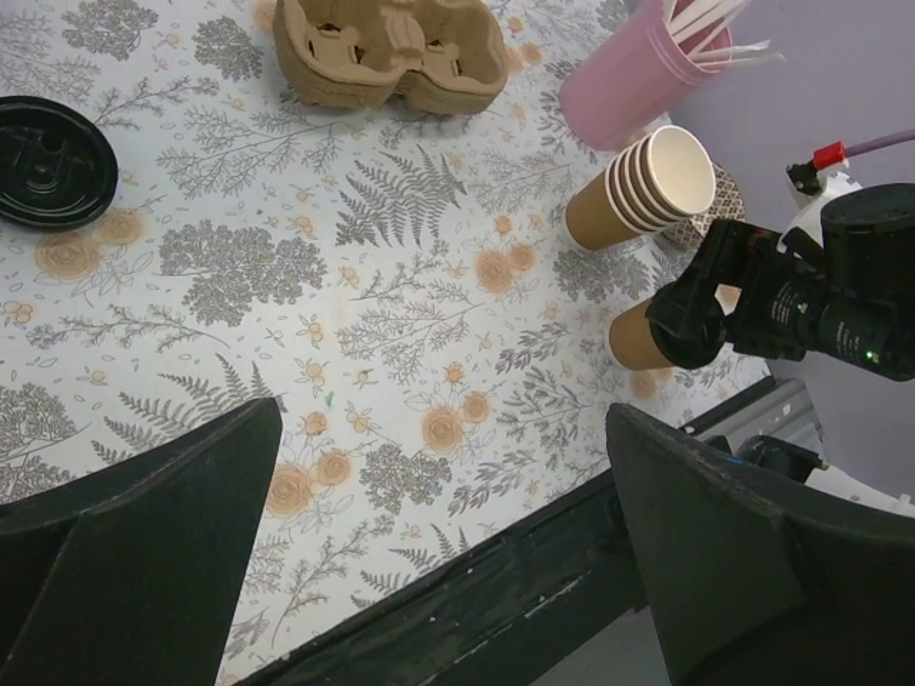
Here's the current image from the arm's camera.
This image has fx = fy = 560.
(1) how much do we shift the wrist sideways to center the fingers on the loose flat black plastic lid near (50, 159)
(Unit: inches)
Solution: 11.1 inches left
(2) The loose flat black plastic lid near (50, 159) is how far from the camera, in inches?
Solution: roughly 15.5 inches
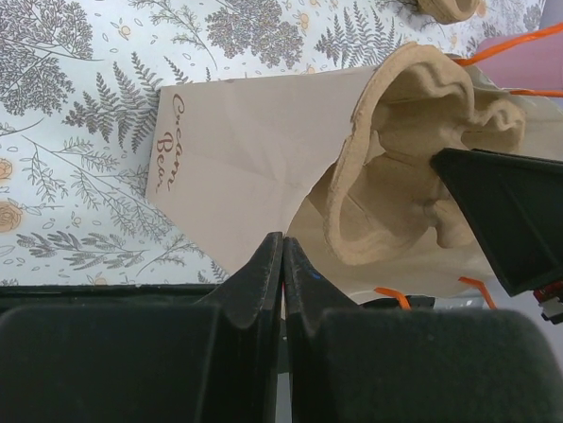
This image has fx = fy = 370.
(3) how much do we shift the wrist sideways to center the fingers on the bag near (235, 149)
(Unit: inches)
Solution: 1.1 inches left
(4) The bag near (235, 149) is how far from the camera, in inches?
Solution: roughly 8.2 inches
